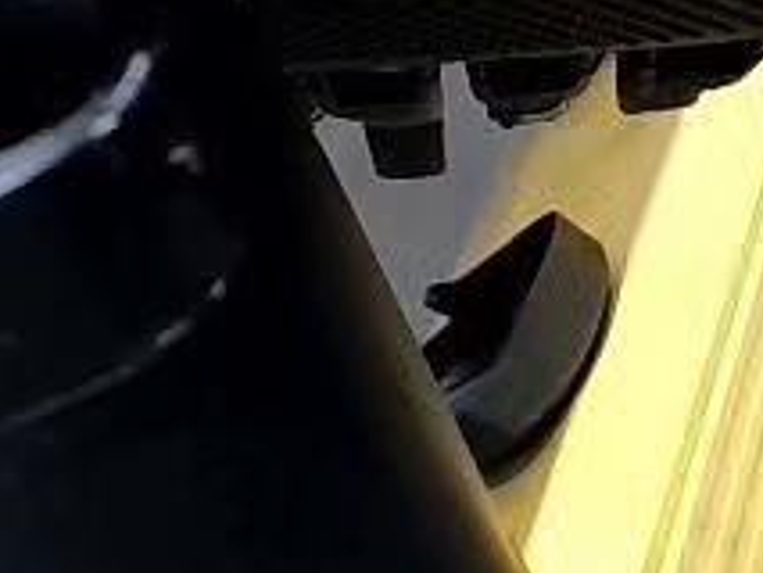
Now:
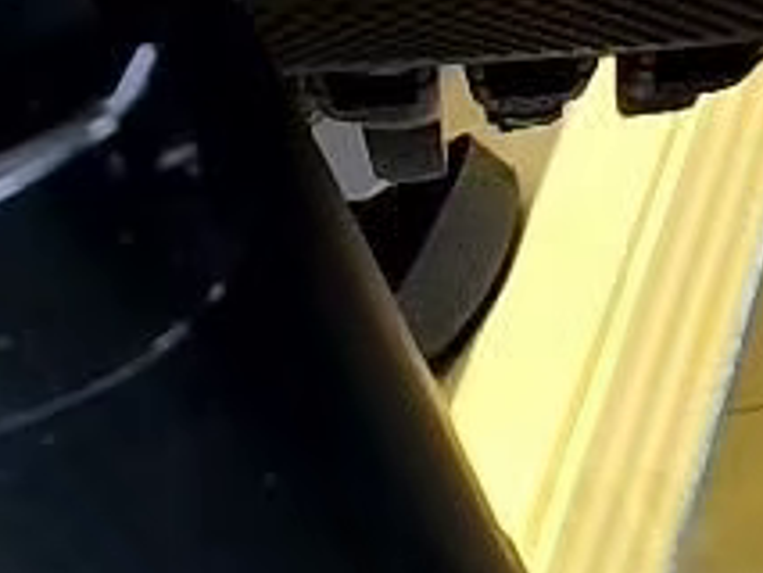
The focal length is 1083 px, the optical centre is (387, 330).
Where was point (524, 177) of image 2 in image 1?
[613, 252]
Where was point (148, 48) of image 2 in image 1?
on the gripper
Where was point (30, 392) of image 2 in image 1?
on the gripper
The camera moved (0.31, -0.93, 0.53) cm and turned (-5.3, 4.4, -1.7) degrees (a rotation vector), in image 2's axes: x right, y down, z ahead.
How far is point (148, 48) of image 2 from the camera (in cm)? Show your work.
Match in image 1: it moves with the camera, so can't triangulate
Depth ≈ 5.4 cm
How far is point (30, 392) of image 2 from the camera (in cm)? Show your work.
Match in image 1: it moves with the camera, so can't triangulate
Depth ≈ 5.5 cm
